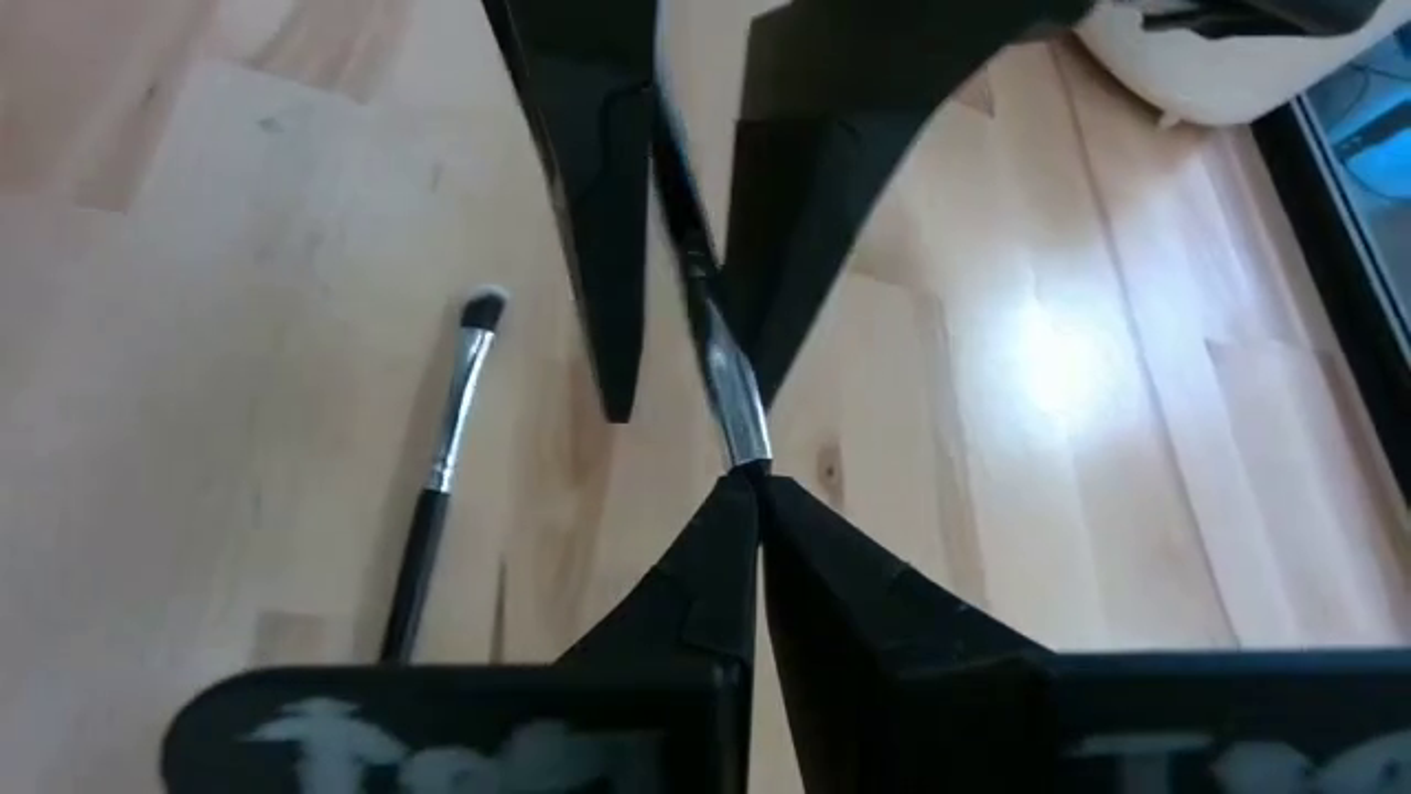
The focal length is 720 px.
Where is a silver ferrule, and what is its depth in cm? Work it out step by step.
Position in the image: (477, 338)
Edges: (434, 488), (477, 328)
Apparent size = √((477 − 434)² + (488 − 328)²) = 166 px
Real size ≈ 3.9 cm
Depth = focal length × real size / apparent size = 720 × 3.9 / 166 = 16.9 cm
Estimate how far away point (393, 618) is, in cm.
14.1
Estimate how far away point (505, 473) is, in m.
0.162
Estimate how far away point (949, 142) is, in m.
0.273
